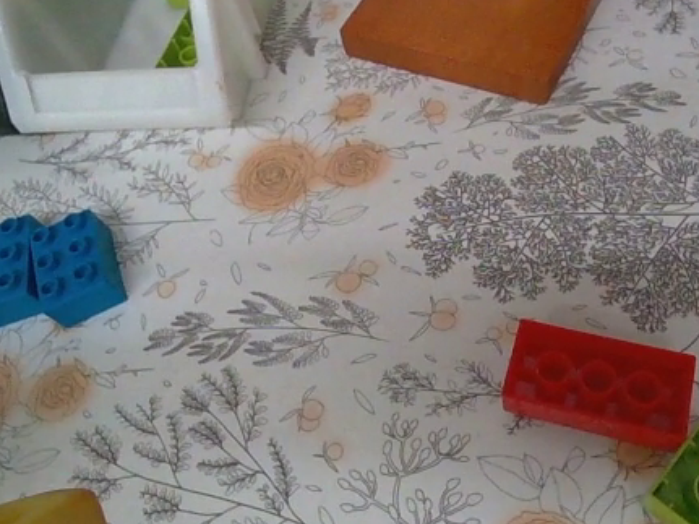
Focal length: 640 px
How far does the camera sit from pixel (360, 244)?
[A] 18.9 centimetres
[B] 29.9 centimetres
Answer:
B
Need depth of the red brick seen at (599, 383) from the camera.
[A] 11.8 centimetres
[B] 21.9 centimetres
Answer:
B
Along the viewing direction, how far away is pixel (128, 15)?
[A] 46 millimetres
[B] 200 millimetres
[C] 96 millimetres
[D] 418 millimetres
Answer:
D
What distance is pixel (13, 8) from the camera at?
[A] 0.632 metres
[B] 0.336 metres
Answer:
B
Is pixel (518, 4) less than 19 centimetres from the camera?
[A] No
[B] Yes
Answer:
A
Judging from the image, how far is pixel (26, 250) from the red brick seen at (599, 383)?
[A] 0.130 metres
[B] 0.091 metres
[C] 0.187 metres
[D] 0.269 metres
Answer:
D
